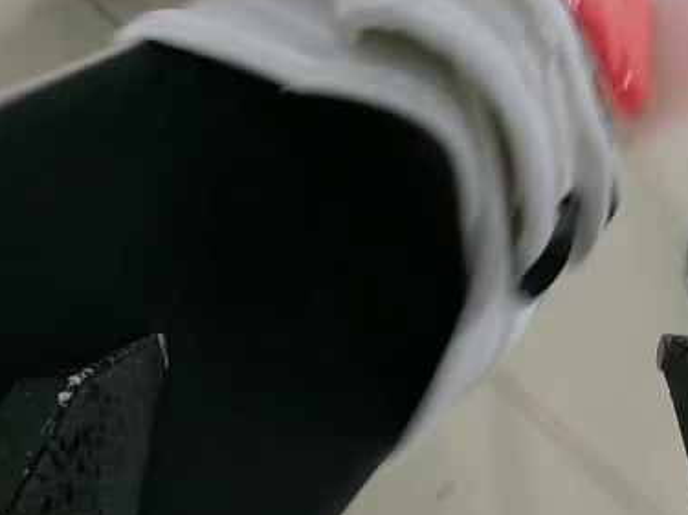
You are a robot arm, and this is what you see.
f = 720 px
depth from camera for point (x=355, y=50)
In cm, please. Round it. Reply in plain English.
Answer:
Along the camera's viewing axis, point (x=355, y=50) is 11 cm out.
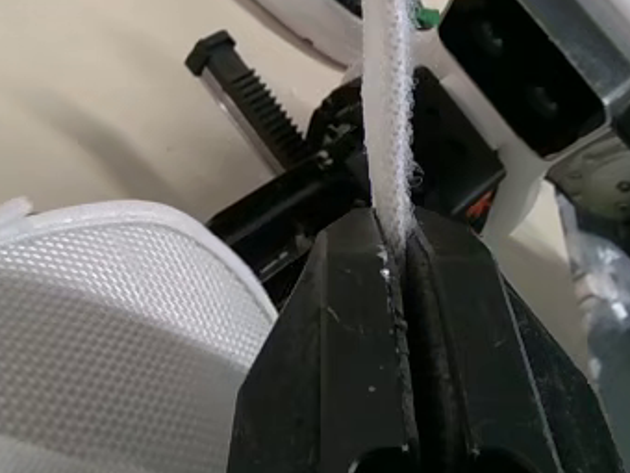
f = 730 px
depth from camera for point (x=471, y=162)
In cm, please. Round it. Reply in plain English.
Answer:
Along the camera's viewing axis, point (x=471, y=162) is 17 cm out.
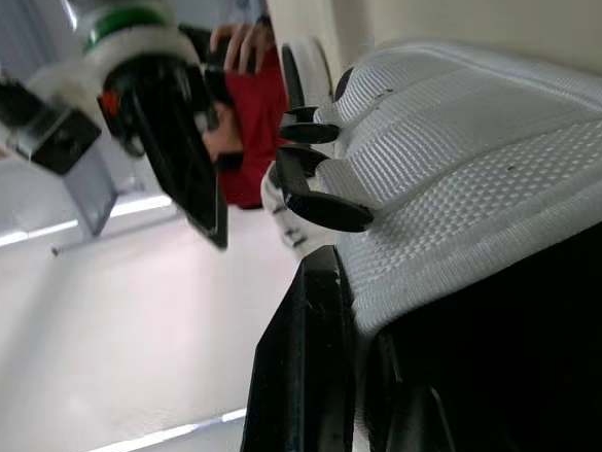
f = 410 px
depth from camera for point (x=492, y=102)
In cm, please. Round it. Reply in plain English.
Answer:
Along the camera's viewing axis, point (x=492, y=102) is 9 cm out.
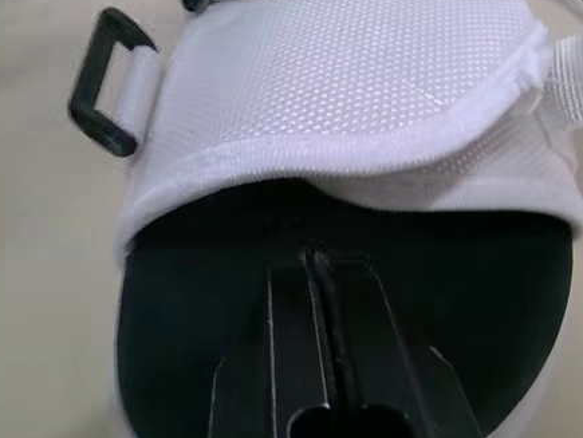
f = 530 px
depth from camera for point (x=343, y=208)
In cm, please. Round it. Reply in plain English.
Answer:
Along the camera's viewing axis, point (x=343, y=208) is 11 cm out.
